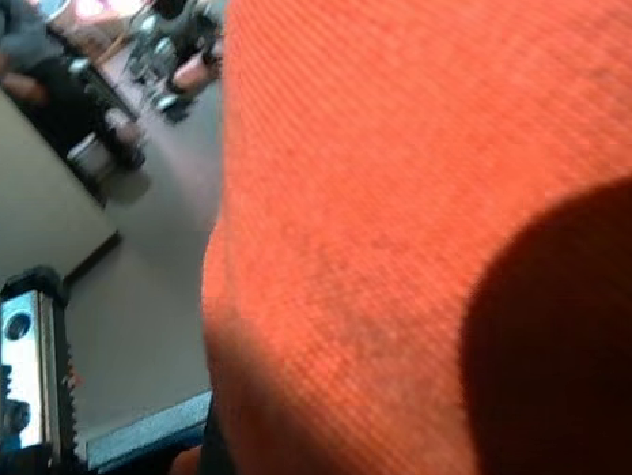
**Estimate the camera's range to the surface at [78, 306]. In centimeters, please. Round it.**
144 cm

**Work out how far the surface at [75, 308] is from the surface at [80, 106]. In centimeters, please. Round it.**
70 cm

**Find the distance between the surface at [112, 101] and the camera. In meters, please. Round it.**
1.95 m

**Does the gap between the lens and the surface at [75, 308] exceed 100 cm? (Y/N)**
Y

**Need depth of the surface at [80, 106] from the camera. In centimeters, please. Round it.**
174 cm

